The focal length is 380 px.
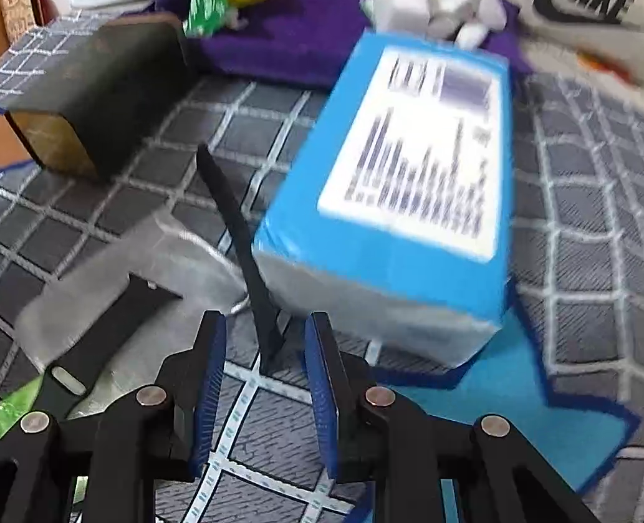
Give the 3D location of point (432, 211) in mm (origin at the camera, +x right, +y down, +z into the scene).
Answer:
(39, -17, 129)

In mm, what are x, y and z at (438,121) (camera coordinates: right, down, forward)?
(51, -58, 150)

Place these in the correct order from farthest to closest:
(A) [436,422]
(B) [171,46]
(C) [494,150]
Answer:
(B) [171,46] > (C) [494,150] > (A) [436,422]

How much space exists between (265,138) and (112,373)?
0.531 feet

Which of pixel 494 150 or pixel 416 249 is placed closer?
pixel 416 249

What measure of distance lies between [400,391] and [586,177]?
0.582ft

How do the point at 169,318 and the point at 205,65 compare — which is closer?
the point at 169,318

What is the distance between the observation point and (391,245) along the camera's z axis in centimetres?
12.3

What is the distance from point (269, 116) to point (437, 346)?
7.00 inches

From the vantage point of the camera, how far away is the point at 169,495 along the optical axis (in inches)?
5.08

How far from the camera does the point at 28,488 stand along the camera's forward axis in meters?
0.043

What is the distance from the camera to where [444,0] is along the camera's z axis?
0.247 meters

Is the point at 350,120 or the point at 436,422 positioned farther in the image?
the point at 350,120

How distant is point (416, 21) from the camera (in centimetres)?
22.1

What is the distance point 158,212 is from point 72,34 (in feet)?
1.171

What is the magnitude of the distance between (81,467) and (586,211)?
253 mm

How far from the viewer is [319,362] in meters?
0.099

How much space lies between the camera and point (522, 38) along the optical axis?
0.311 metres

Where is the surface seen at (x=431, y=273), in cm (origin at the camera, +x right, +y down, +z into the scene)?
(3.5, 0.4, 11.9)

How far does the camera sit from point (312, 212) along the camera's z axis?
0.131m

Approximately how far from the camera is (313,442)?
0.141m

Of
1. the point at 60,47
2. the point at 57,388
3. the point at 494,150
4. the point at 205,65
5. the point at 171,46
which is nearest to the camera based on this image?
the point at 57,388

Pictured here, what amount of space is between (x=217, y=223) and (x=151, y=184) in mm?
55
